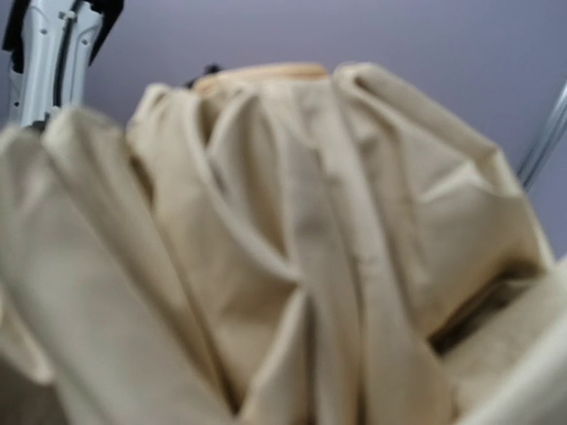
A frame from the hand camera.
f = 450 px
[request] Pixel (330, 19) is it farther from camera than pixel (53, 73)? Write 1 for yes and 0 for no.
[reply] 1
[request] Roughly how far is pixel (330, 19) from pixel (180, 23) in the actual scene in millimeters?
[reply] 229 mm.
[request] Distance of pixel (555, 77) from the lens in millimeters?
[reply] 725 mm.
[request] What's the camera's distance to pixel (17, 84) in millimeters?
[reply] 397 mm.
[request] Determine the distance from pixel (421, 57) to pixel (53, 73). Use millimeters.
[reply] 566 mm.
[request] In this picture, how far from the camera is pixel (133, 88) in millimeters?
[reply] 693 mm.
